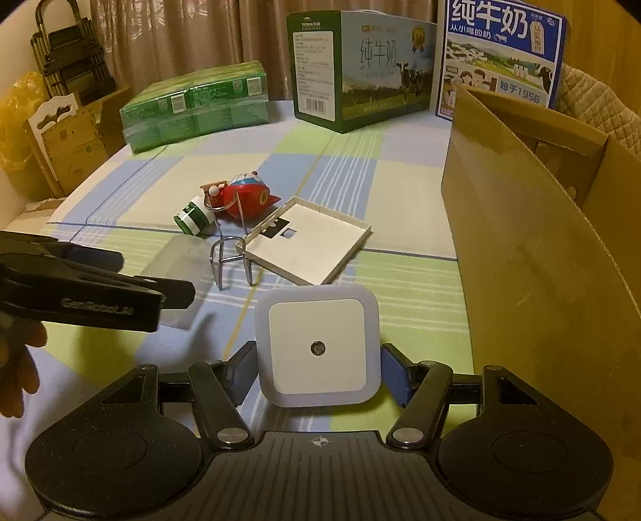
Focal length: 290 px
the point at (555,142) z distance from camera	23 cm.
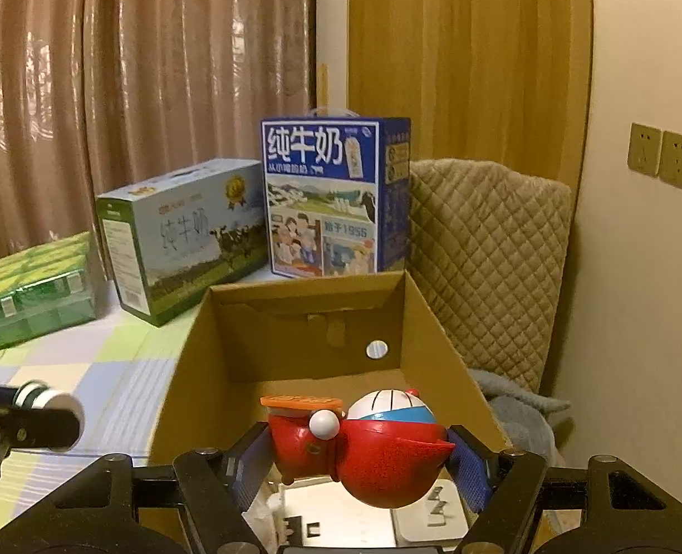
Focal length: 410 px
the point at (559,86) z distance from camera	69 cm.
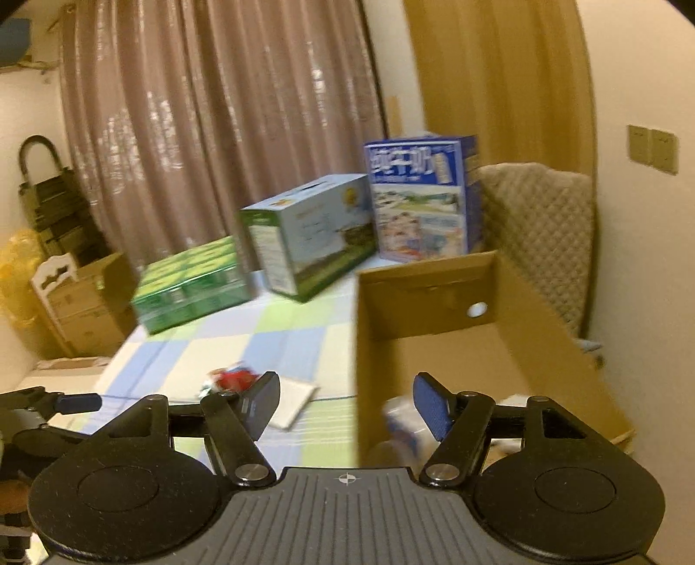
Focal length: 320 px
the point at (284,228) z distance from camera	58 cm.
